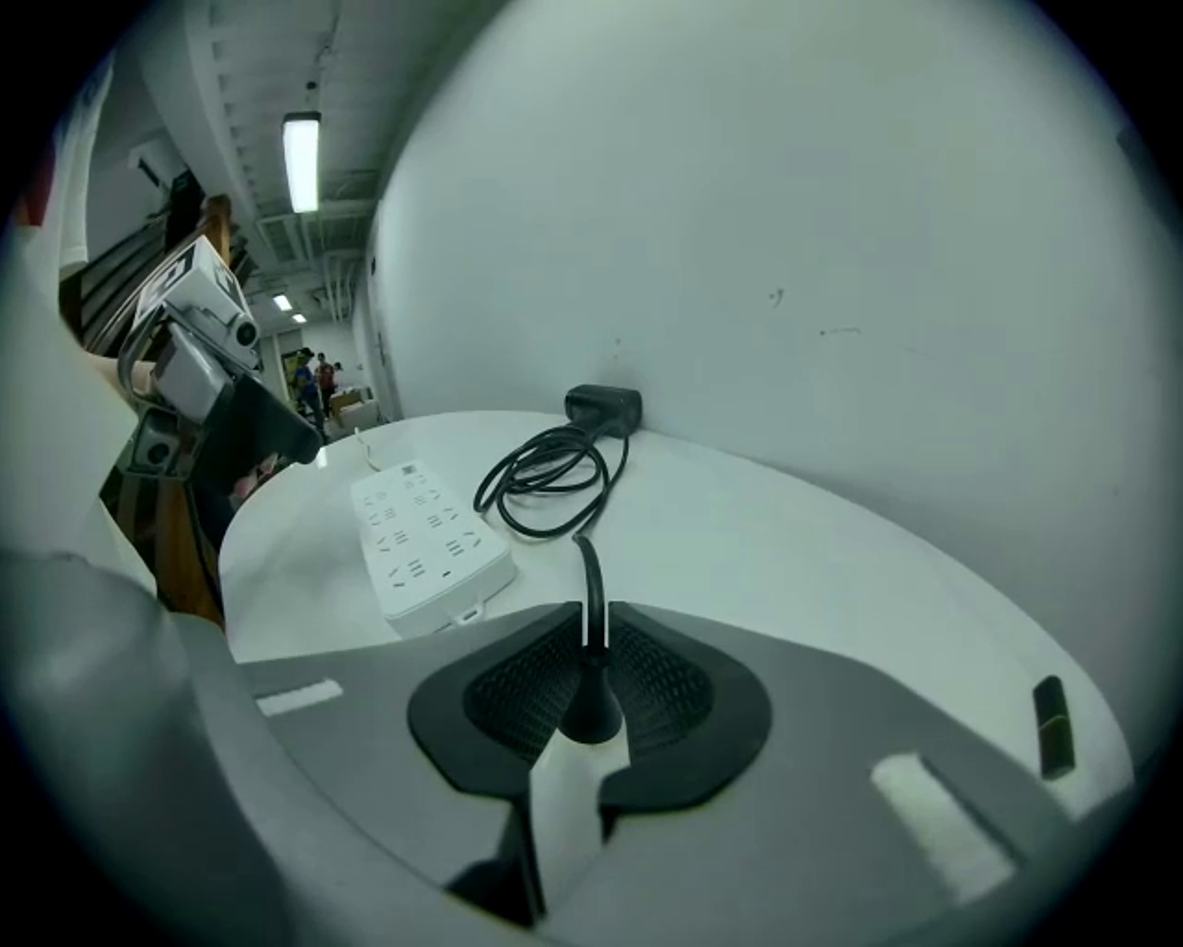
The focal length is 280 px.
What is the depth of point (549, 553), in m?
0.215
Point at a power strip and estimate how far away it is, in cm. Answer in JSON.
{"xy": [437, 563], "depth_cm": 16.7}
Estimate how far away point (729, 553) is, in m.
0.207
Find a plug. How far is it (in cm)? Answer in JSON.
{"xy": [597, 409], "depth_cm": 42.1}
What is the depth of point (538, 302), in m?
0.534
